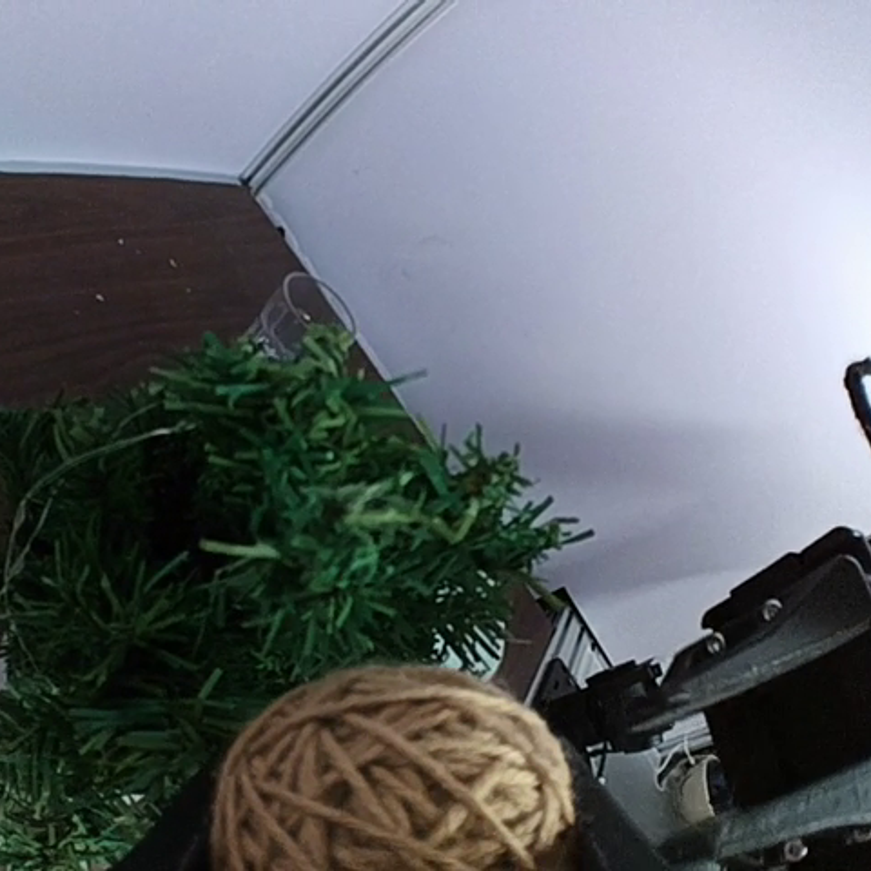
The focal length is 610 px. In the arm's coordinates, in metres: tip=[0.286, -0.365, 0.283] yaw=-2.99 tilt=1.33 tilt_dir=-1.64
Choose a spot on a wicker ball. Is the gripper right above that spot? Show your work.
Wicker ball: pixel (394, 770)
Where the gripper would land: (143, 828)
Offset right in the picture ≈ -0.022 m (measured in the arm's xy plane; from this camera angle, the point appears right of the landing spot)
Offset up in the picture ≈ -0.011 m (measured in the arm's xy plane; from this camera angle, the point appears above the landing spot)
Picture right, in the arm's axes = (cos(yaw), sin(yaw)) = (cos(-2.99), sin(-2.99)) = (-0.989, -0.151)
Picture up, in the arm's axes = (-sin(yaw), cos(yaw)) = (0.151, -0.989)
Move = offset right × picture right + offset up × picture up = -0.022 × (-0.989, -0.151) + (-0.011) × (0.151, -0.989) = (0.020, 0.014) m
Goal = tip + move = (0.286, -0.365) + (0.020, 0.014) = (0.306, -0.351) m
Length of the move = √(0.020² + 0.014²) = 0.024 m
Lined up (within 0.02 m)? 0.024 ≥ 0.02, so no
